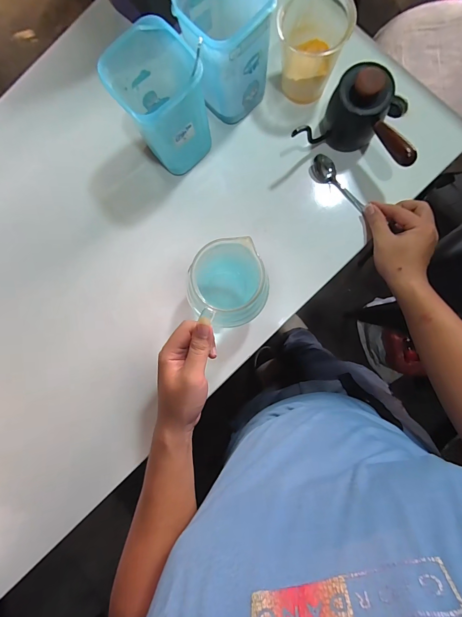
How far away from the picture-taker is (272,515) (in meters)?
0.23

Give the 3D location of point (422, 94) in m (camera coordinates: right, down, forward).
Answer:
(0.286, -0.318, 0.456)

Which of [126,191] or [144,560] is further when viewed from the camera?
[126,191]

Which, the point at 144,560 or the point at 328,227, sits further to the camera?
the point at 328,227

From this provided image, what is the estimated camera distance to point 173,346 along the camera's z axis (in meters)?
0.33

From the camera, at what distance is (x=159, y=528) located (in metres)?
0.32

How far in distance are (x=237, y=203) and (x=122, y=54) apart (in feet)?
0.74

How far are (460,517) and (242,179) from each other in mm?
450

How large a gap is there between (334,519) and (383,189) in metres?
0.45

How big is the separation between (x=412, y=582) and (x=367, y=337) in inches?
50.25

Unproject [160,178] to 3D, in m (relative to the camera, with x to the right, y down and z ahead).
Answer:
(-0.112, -0.206, 0.483)

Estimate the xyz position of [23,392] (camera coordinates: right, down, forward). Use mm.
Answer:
(-390, 157, 574)

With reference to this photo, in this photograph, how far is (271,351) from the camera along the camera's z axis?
1346 millimetres

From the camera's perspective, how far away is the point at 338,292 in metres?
1.34

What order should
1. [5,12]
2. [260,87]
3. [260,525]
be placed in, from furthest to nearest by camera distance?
1. [5,12]
2. [260,87]
3. [260,525]

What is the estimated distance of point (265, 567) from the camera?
189 mm

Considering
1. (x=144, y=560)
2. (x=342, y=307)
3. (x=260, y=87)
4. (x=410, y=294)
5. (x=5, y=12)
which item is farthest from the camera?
(x=5, y=12)

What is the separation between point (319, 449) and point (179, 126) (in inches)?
15.65

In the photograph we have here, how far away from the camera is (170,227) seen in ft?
1.61

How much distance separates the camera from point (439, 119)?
0.45 m

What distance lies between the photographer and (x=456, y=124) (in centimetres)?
44.7

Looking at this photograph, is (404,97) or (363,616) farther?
(404,97)

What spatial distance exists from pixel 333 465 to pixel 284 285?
0.889 feet
